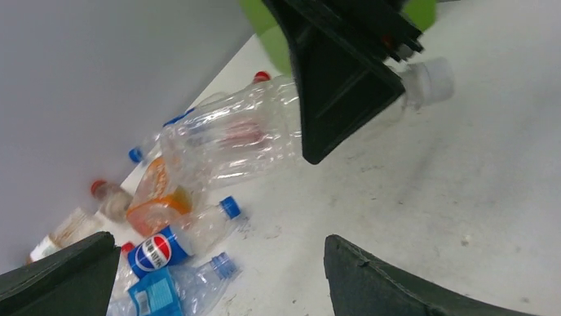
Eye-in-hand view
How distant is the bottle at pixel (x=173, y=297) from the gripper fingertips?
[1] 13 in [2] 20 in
[1]
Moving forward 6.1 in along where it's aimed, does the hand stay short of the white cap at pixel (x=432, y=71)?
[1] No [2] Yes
[1]
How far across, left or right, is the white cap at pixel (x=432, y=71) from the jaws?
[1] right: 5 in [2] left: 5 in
[1]
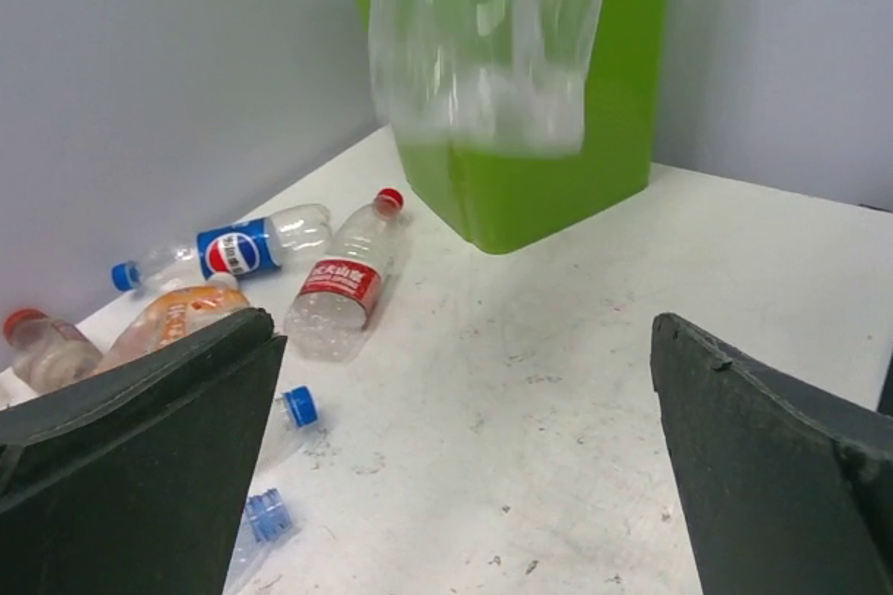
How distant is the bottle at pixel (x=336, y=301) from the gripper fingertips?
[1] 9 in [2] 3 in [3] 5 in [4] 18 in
[4]
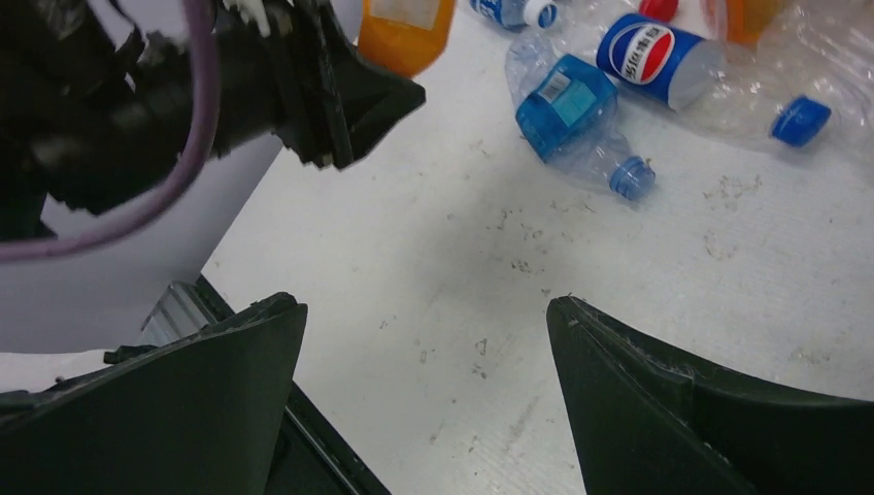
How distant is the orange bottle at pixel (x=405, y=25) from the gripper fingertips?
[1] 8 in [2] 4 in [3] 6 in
[1]
